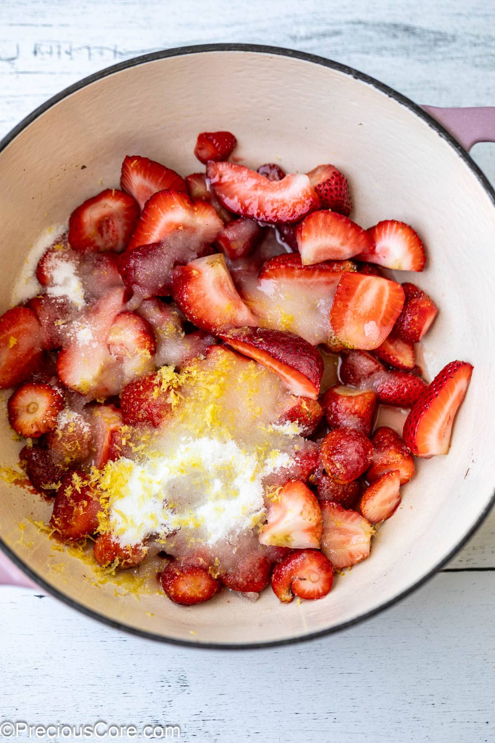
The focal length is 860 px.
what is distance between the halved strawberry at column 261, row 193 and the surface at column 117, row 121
2.7 inches.

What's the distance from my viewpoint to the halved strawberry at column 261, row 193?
14.5 inches.

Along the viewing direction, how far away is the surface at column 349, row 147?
14.6 inches.

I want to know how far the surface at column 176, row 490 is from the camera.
13.6 inches.

